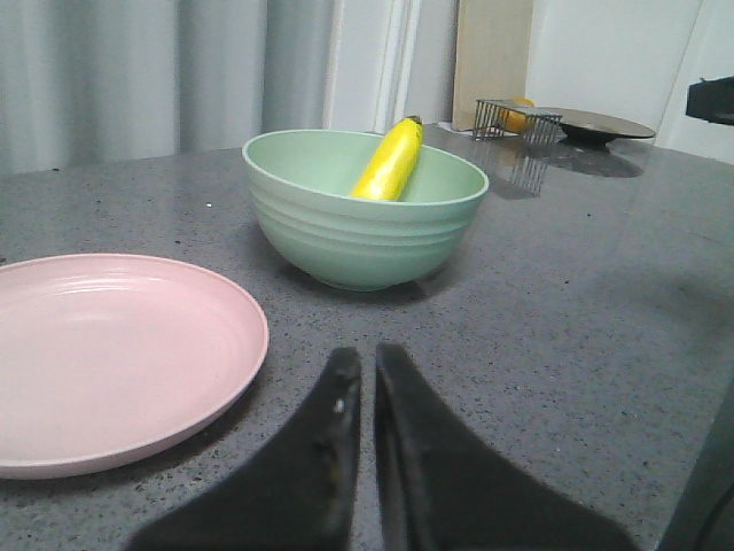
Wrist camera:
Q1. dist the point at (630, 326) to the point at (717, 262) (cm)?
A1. 26 centimetres

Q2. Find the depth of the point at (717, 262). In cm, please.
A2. 66 centimetres

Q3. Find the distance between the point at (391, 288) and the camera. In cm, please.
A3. 48 centimetres

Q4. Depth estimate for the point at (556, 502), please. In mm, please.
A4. 60 millimetres

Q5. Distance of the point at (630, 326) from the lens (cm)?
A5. 48 centimetres

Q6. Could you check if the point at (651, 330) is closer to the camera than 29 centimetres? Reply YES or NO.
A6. NO

